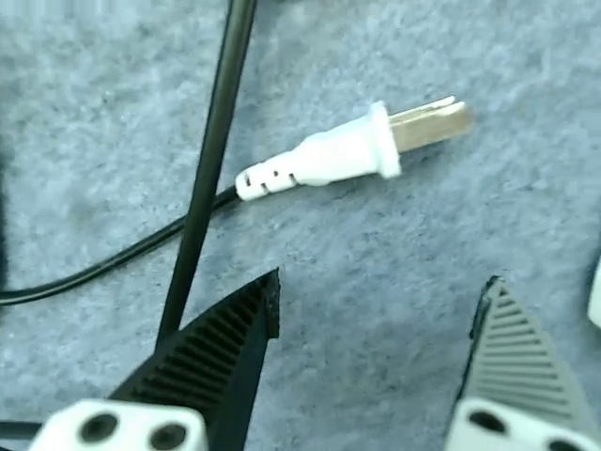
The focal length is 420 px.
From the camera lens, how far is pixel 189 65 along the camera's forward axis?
0.099 metres

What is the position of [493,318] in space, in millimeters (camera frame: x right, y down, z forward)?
(47, 22, 103)

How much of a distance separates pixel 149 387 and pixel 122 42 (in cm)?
7.5

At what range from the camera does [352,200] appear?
11.7cm

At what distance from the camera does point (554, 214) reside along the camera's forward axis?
121 millimetres

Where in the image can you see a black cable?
(215, 149)

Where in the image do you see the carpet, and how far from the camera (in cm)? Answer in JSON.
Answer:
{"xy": [394, 254], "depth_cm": 12.6}

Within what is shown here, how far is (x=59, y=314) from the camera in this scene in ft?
0.439

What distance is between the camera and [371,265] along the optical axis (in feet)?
0.420

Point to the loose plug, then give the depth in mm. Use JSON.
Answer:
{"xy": [329, 155], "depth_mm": 93}

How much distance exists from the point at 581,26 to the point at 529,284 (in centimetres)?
7.4

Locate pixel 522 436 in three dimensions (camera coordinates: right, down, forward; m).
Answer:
(0.036, 0.034, 0.068)

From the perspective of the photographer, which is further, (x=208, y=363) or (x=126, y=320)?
(x=126, y=320)

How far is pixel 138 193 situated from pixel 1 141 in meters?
0.035

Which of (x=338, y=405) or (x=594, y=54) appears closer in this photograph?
(x=594, y=54)

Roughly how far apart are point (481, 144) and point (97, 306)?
0.121 metres

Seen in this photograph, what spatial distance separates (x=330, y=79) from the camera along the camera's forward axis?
0.332 ft

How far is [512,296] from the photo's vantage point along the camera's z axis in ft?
0.359

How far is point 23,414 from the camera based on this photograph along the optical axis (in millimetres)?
156

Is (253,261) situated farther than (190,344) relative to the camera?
Yes
